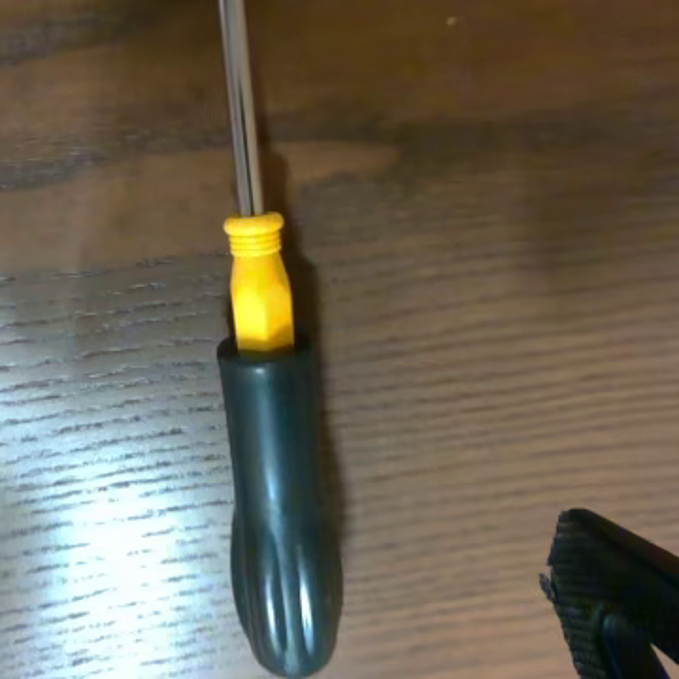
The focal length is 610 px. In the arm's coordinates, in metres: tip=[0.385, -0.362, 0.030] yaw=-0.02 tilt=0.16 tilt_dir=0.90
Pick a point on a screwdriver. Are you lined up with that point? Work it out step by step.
Screwdriver: at (283, 529)
Going straight down, the gripper lands at: (239, 484)
Gap right in the image ≈ 0.008 m
Gap up in the image ≈ -0.009 m
Image right, in the arm's axes = (cos(yaw), sin(yaw)) = (cos(-0.02), sin(-0.02)) = (1.000, -0.020)
Image up, in the arm's axes = (-sin(yaw), cos(yaw)) = (0.020, 1.000)
Move = gap right × image right + gap up × image up = 0.008 × (1.000, -0.020) + (-0.009) × (0.020, 1.000) = (0.008, -0.009) m
Goal = tip + move = (0.385, -0.362) + (0.008, -0.009) = (0.393, -0.371) m
Length of the move = √(0.008² + (-0.009)²) = 0.012 m
Lined up (within 0.02 m)? 0.012 < 0.02, so yes
